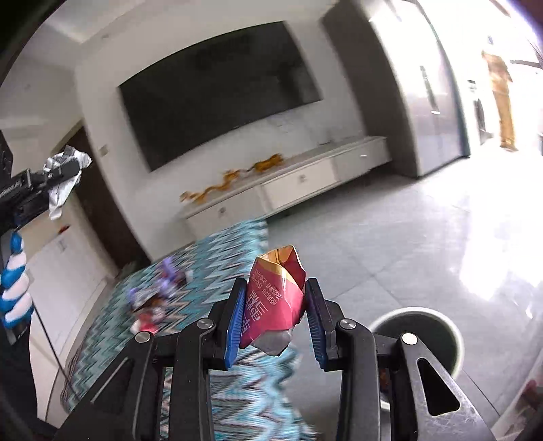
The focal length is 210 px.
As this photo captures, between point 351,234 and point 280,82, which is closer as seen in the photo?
point 351,234

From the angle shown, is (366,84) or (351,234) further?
(366,84)

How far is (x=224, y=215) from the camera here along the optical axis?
1477 mm

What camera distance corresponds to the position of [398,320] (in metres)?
0.394

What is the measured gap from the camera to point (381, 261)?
0.891 m

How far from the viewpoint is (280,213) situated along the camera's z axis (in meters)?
1.752

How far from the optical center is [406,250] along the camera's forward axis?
0.878 m

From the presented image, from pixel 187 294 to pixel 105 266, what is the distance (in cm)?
271.4

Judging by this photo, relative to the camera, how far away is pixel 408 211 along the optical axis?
112.2 centimetres

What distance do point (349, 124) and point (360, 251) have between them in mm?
1327

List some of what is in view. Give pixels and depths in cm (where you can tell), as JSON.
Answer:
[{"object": "blue zigzag rug", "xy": [221, 271], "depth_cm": 43.6}, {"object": "round grey trash bin", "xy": [420, 332]}]

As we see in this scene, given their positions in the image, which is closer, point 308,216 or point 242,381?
point 242,381

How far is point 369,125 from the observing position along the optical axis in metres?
1.648

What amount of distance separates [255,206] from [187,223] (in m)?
0.512

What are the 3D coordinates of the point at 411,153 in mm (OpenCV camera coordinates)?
(1070, -612, 1326)

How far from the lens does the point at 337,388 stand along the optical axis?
0.492 metres

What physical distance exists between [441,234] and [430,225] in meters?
0.105

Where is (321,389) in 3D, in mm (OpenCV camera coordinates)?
(143, 497, 505)
